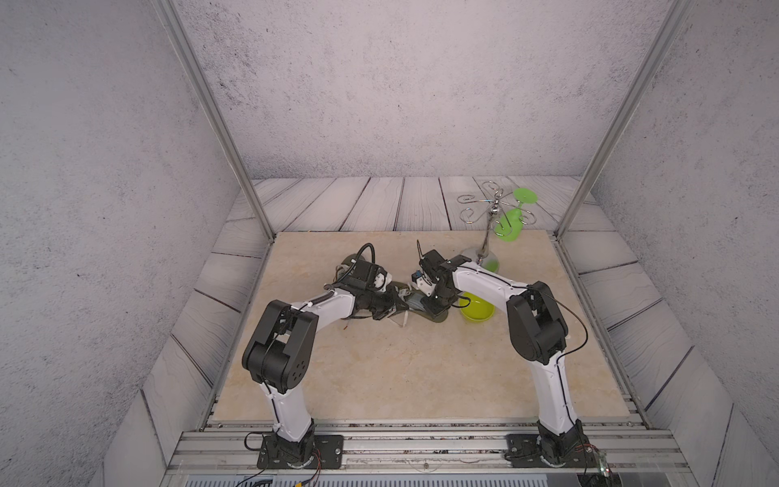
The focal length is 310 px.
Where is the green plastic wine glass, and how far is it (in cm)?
(506, 230), 103.4 cm
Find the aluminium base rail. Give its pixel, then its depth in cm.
(403, 448), 76.5 cm
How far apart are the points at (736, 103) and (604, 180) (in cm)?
40.4
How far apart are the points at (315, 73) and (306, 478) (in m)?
1.021
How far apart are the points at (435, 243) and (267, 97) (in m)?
0.739
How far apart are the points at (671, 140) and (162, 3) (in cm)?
124.6
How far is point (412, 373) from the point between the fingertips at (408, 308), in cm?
18.3
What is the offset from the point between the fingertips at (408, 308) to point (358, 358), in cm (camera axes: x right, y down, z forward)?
-15.1, 14.4, -1.5
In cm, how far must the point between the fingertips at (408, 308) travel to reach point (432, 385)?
22.3
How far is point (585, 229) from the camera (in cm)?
111.8
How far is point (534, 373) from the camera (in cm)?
61.9
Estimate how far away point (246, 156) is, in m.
1.014
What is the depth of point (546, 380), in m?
0.594
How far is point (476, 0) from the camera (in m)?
0.719
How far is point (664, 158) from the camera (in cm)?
78.0
